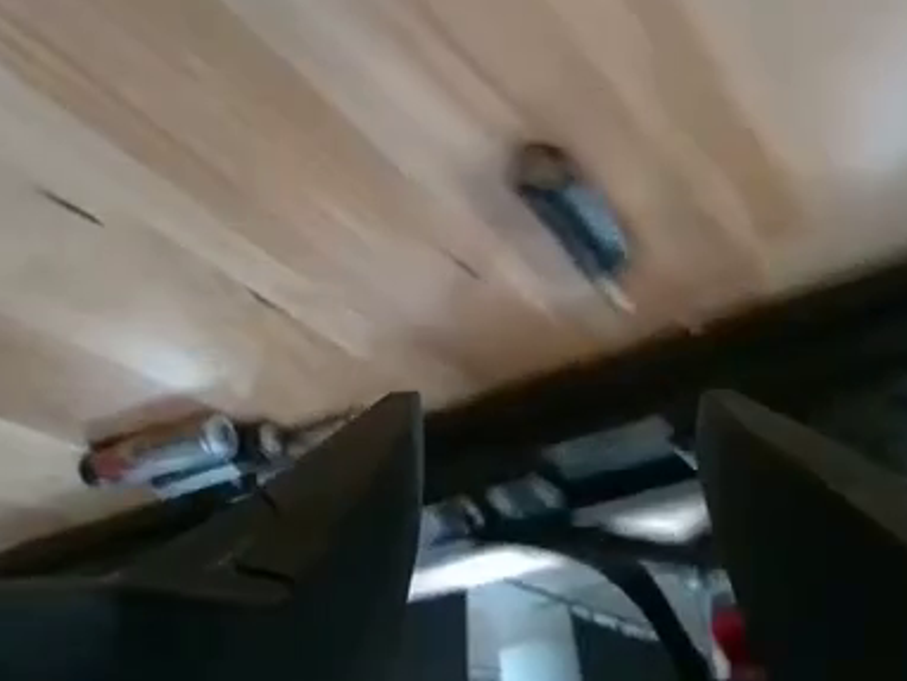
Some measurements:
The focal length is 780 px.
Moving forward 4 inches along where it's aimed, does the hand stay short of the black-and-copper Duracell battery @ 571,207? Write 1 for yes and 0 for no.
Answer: 0
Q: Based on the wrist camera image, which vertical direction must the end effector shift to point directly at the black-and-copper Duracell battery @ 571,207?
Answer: That's a move up.
